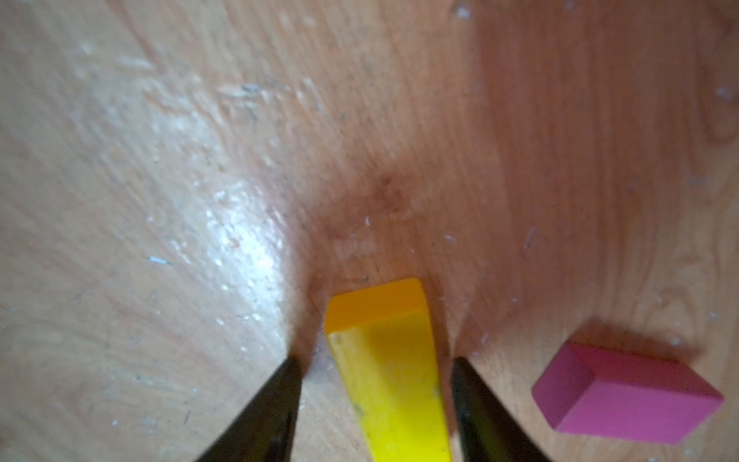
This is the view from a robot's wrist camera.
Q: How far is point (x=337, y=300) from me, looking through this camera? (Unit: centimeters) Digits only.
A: 8.1
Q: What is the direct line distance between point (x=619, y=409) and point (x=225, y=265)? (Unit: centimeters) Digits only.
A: 14.4
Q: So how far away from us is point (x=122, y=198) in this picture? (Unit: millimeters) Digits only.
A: 67
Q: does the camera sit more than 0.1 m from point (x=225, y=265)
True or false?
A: False
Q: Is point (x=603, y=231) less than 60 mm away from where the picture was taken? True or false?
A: False
